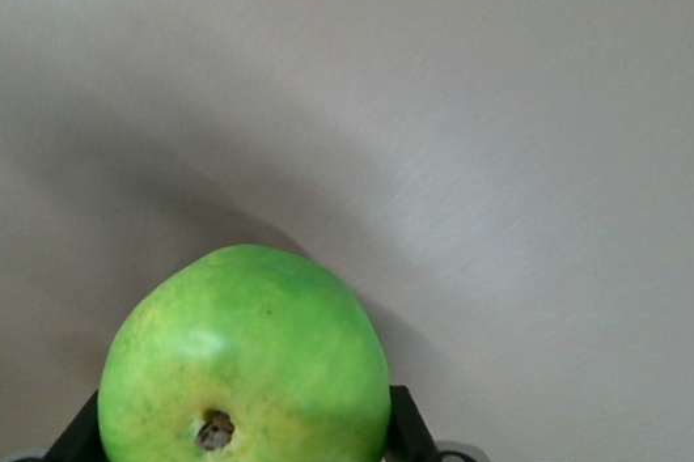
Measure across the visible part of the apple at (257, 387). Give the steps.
Physical size ≈ 7.4 cm
Edge pixels: (100, 387), (388, 387)
Size in the image = 388 - 100 = 288 px
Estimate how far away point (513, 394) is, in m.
0.20
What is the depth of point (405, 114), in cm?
19.1
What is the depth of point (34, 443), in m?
0.21
